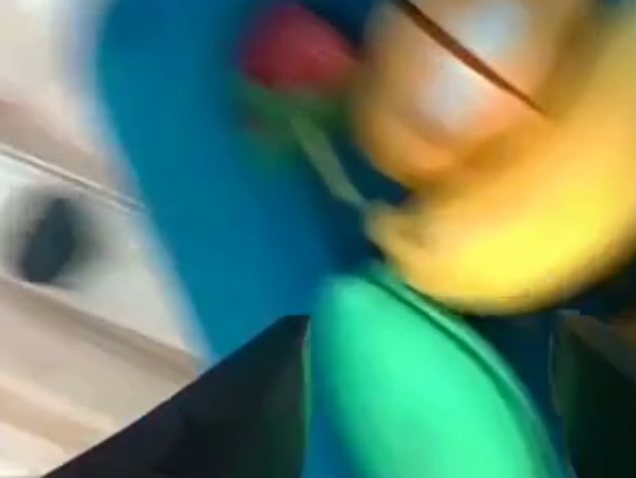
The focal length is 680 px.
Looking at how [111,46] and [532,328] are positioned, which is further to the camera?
[532,328]

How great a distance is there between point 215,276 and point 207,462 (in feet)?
0.270

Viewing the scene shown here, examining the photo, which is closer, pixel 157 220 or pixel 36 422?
pixel 157 220

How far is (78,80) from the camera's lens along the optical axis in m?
0.192

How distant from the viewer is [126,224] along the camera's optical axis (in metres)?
0.206

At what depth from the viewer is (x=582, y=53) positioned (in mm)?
139

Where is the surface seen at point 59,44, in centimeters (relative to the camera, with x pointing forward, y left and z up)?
(18.9, 7.0, 5.3)

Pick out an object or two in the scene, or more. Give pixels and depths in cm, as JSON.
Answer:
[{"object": "yellow banana", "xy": [593, 180], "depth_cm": 13.9}]

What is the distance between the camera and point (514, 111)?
0.141m

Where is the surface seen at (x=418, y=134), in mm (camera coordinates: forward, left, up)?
(149, -23, 23)

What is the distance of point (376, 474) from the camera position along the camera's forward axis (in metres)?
0.174

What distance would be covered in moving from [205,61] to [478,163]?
6.5cm

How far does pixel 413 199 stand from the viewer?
165 mm

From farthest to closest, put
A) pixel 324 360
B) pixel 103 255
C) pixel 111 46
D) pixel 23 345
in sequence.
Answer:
pixel 23 345, pixel 103 255, pixel 324 360, pixel 111 46

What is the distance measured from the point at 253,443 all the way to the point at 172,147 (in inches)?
3.12

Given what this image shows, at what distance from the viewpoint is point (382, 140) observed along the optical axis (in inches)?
6.16

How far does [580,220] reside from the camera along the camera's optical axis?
14.2 cm
